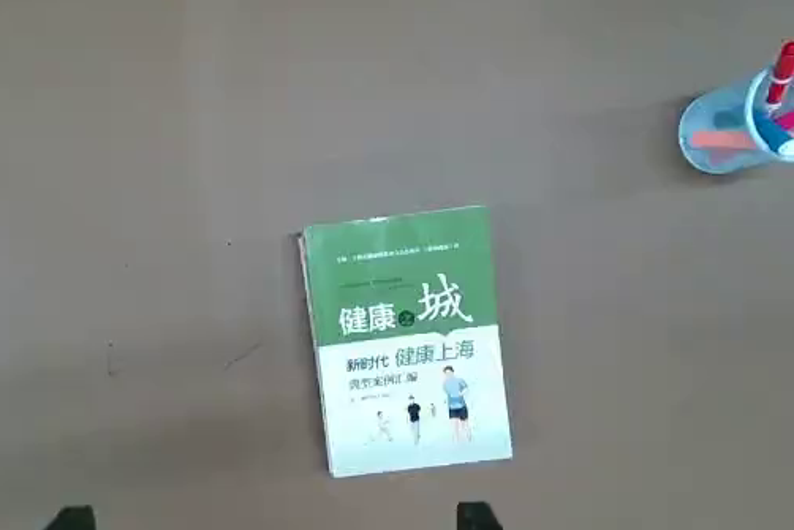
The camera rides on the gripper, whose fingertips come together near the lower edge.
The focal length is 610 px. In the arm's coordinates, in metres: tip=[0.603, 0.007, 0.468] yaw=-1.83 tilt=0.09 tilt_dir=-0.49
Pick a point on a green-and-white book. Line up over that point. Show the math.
Green-and-white book: pixel (405, 339)
Spot straight below the gripper: (299, 335)
Offset right in the picture ≈ 0.100 m
Offset up in the picture ≈ 0.000 m
Picture right, in the arm's axes = (cos(yaw), sin(yaw)) = (cos(-1.83), sin(-1.83)) = (-0.256, -0.967)
Picture up, in the arm's axes = (-sin(yaw), cos(yaw)) = (0.967, -0.256)
Move = offset right · picture right + offset up · picture up = 0.100 · (-0.256, -0.967) + 0.000 · (0.967, -0.256) = (-0.026, -0.097) m
Goal = tip + move = (0.603, 0.007) + (-0.026, -0.097) = (0.577, -0.090) m
Length of the move = √((-0.026)² + (-0.097)²) = 0.100 m
Lined up before moving (within 0.02 m)? 0.100 ≥ 0.02, so no
